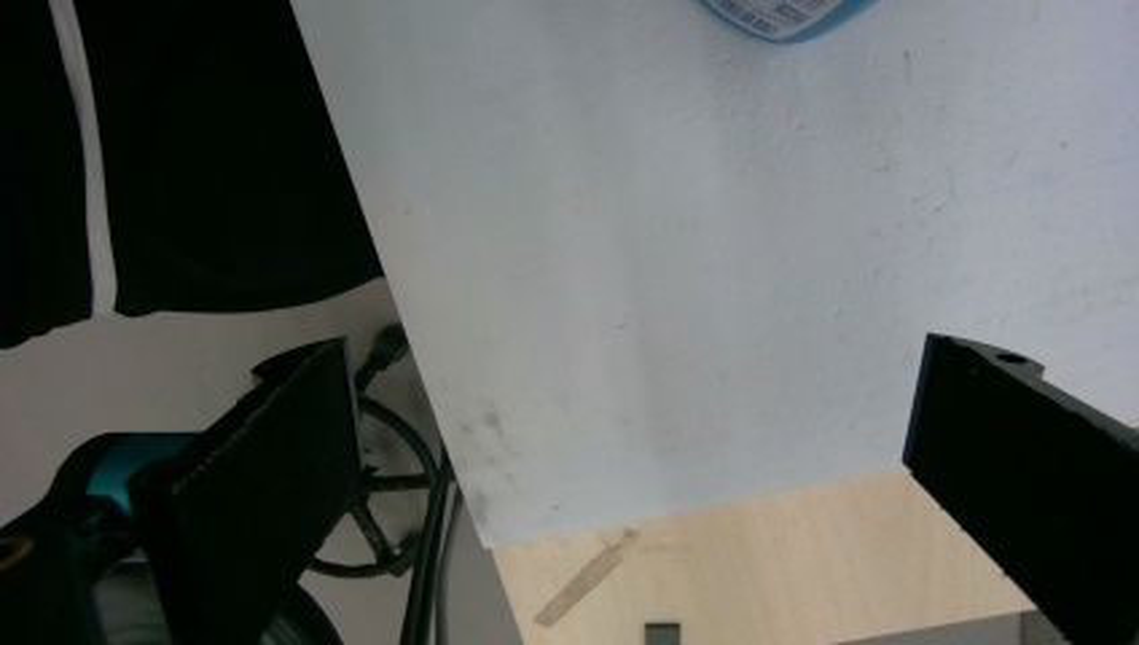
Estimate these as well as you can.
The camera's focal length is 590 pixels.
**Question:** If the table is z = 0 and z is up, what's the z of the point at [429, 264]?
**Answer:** It's 0.0 cm up.

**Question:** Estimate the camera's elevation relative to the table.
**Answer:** The camera is at 26.2 cm.

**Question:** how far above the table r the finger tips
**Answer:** The drop is 15.6 cm.

